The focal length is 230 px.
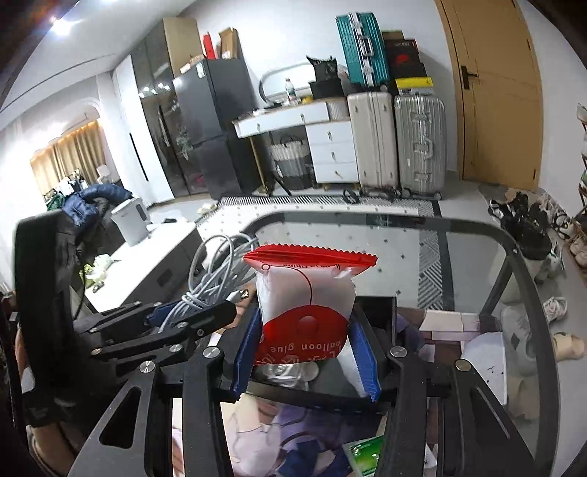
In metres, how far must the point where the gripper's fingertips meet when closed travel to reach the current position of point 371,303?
0.139

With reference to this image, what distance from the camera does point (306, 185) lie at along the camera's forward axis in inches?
73.76

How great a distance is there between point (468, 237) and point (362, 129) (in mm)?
1209

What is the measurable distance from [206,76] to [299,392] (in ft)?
7.085

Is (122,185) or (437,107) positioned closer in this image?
(437,107)

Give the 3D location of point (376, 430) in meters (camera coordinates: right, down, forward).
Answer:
(0.078, 0.189, 0.176)

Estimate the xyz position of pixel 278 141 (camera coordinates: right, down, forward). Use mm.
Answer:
(-261, -1125, 2044)

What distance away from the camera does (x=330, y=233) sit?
0.532m

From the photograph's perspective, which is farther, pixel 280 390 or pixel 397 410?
pixel 280 390

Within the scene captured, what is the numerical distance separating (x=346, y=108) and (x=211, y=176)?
4.820 ft

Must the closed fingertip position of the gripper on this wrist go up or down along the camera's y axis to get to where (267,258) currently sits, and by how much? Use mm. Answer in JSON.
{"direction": "up", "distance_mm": 34}

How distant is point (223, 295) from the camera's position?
0.163 metres

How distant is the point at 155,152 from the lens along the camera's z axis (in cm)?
219.1

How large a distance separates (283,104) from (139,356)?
1845mm

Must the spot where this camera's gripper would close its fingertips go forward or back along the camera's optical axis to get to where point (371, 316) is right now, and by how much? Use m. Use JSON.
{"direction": "forward", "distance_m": 0.122}

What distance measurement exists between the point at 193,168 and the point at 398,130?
211.0 cm

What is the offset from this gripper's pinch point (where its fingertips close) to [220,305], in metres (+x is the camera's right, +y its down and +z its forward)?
(-0.061, 0.000, 0.023)

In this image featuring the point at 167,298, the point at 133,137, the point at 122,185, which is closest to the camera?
the point at 167,298

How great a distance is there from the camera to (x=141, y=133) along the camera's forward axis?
2044 mm

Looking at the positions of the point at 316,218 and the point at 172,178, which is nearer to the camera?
the point at 316,218

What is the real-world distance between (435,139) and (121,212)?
1850mm

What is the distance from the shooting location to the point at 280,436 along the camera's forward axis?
0.624ft

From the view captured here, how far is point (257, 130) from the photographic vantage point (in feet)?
5.243

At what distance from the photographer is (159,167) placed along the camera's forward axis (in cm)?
233.3

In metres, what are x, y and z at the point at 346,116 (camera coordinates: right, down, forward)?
(0.296, -0.960, 1.343)

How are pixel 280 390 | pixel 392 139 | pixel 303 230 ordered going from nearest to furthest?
1. pixel 280 390
2. pixel 303 230
3. pixel 392 139

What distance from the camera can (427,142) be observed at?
115.3 centimetres
